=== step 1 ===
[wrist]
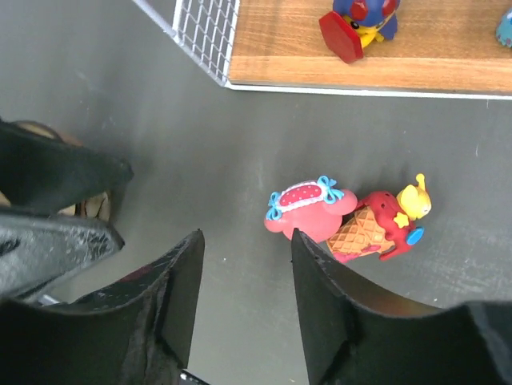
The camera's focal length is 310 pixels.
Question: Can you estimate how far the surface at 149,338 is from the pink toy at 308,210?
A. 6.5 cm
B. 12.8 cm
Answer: B

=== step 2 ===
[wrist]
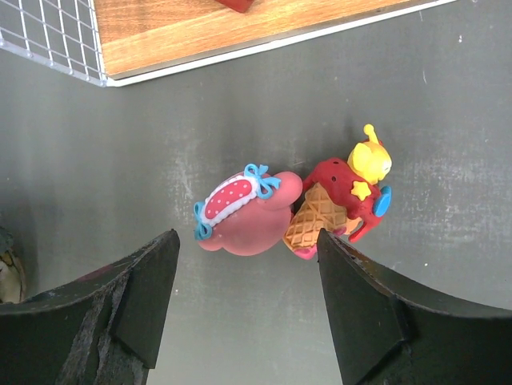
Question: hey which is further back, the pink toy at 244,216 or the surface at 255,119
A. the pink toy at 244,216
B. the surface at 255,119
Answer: B

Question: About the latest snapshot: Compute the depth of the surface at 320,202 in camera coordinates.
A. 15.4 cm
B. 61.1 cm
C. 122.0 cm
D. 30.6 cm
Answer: A

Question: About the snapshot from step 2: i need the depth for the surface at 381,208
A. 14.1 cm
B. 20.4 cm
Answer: A

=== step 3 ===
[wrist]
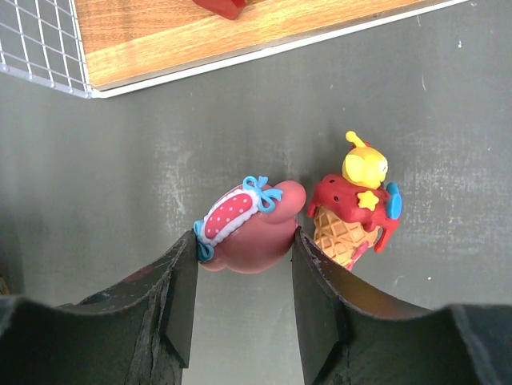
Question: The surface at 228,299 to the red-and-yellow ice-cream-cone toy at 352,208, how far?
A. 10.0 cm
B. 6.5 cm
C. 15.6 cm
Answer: A

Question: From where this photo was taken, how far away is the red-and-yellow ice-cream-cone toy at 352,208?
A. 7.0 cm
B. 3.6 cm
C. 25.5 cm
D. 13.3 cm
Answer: D

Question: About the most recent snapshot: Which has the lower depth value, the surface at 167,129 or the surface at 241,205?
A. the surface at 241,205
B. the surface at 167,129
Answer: A

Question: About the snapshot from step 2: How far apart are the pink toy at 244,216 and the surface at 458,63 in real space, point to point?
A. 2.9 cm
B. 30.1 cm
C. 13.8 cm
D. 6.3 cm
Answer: C

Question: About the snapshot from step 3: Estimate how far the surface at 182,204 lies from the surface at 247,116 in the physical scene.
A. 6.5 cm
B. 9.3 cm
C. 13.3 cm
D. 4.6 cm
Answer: A

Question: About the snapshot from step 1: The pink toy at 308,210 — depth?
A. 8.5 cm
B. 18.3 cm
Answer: B

